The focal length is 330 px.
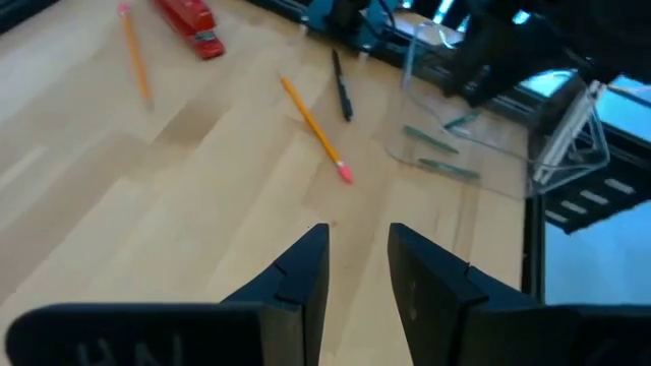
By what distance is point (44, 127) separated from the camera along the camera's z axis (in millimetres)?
362

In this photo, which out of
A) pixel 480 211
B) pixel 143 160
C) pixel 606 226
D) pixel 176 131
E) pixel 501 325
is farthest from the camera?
pixel 606 226

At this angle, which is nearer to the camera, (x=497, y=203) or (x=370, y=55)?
(x=497, y=203)

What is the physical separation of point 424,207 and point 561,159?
0.786ft

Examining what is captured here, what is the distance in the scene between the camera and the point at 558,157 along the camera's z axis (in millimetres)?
477

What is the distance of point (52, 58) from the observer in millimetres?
410

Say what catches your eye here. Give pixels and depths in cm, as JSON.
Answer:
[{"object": "black pen", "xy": [342, 85], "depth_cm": 48.4}, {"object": "pencil", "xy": [315, 129], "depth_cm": 43.8}]

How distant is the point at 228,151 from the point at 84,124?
163 millimetres

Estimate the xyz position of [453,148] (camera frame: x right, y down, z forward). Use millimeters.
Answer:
(180, -54, 474)

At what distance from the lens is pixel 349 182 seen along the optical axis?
0.413 metres

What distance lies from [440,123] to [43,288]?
20.12 inches

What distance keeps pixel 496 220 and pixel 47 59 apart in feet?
2.003

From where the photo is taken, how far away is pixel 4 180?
32.6cm

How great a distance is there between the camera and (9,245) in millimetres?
299

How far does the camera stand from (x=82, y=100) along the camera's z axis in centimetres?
39.0

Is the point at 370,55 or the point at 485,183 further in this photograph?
the point at 370,55

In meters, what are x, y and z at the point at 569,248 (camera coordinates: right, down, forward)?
(1.068, 0.276, 1.447)

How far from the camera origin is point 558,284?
1337mm
